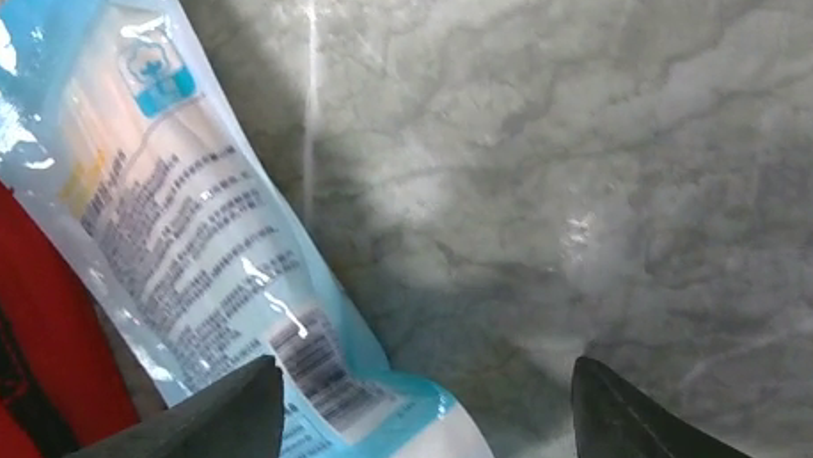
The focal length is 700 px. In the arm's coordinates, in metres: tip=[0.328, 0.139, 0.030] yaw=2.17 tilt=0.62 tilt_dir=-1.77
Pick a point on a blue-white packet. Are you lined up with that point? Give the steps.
Blue-white packet: at (192, 272)
Spot straight below the gripper: (459, 340)
Gap right in the picture: about -0.055 m
Gap up in the picture: about 0.016 m
Picture right, in the arm's axes = (cos(yaw), sin(yaw)) = (cos(2.17), sin(2.17)) = (-0.564, 0.826)
Picture up, in the arm's axes = (-sin(yaw), cos(yaw)) = (-0.826, -0.564)
Move = gap right * picture right + gap up * picture up = -0.055 * (-0.564, 0.826) + 0.016 * (-0.826, -0.564) = (0.018, -0.054) m
Target = tip + move = (0.328, 0.139) + (0.018, -0.054) = (0.346, 0.085) m
Distance to move = sqrt(0.018^2 + (-0.054)^2) = 0.057 m
Lined up (within 0.02 m)? 0.057 >= 0.02, so no
